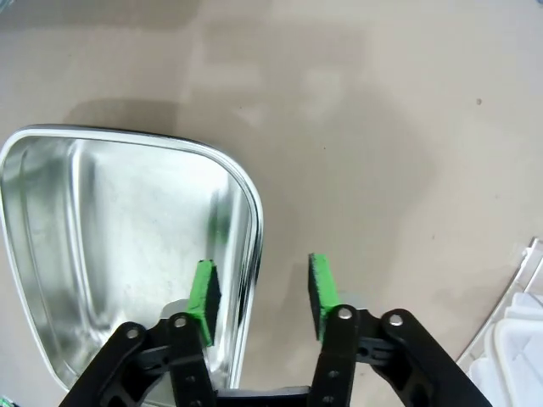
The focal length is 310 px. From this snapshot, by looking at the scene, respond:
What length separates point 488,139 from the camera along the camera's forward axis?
5.87 inches

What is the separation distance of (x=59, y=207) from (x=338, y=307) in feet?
0.560

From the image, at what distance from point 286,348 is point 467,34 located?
233 mm

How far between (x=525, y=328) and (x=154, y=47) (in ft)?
0.998

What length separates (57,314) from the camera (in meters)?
0.171

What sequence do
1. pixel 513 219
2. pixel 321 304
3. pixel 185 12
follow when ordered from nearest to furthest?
pixel 321 304 < pixel 185 12 < pixel 513 219

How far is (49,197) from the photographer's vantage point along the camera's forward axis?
0.513 feet

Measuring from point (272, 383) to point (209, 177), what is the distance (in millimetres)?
170

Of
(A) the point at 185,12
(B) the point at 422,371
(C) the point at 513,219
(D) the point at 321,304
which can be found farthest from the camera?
(C) the point at 513,219

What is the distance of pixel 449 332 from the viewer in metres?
0.202

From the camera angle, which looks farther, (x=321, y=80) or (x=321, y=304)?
(x=321, y=80)

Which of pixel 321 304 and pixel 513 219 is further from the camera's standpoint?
pixel 513 219

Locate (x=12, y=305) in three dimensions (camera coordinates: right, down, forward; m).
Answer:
(-0.242, 0.090, 0.205)

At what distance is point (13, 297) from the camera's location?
0.200m

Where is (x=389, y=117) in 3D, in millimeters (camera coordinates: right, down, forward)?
(61, -48, 148)

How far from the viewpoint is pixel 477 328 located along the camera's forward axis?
201mm

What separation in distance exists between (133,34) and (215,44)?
4.6 cm

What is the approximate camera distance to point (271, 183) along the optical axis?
0.531 feet

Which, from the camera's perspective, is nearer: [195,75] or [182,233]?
[195,75]

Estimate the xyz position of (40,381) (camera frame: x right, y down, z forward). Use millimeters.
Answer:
(-274, 205, 249)

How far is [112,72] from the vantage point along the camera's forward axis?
140 mm

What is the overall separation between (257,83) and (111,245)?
0.425 feet

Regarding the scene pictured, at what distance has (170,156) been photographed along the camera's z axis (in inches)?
6.13
